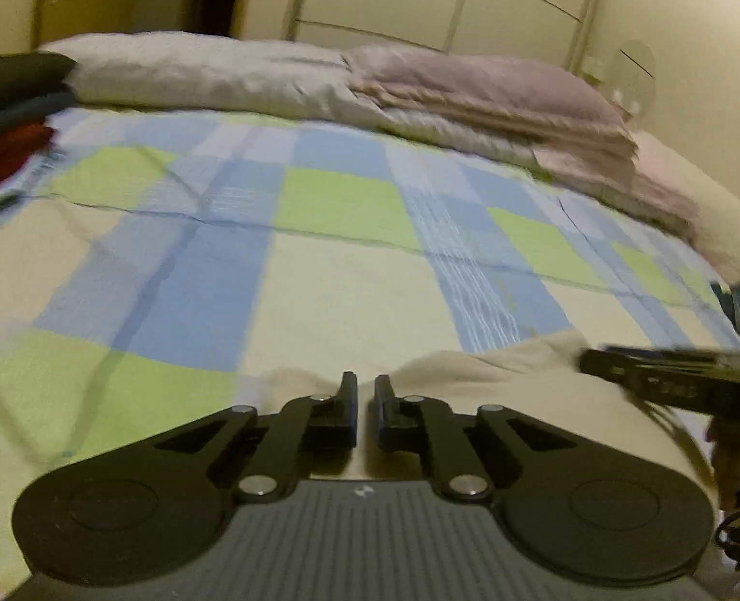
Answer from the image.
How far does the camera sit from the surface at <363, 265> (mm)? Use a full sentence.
From where the picture was taken, the surface at <363, 265> is about 307mm away.
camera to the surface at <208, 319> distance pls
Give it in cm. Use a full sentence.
The surface at <208, 319> has a depth from the camera of 21.7cm.
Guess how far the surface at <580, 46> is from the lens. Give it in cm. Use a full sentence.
The range from the camera to the surface at <580, 46> is 156.2cm.
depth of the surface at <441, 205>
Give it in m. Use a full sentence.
The distance between the lens and the surface at <441, 205> is 0.456m.
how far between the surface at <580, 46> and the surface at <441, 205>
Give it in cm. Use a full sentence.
The straight-line distance between the surface at <580, 46> and the surface at <441, 205> is 223.2cm.
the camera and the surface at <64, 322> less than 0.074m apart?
no
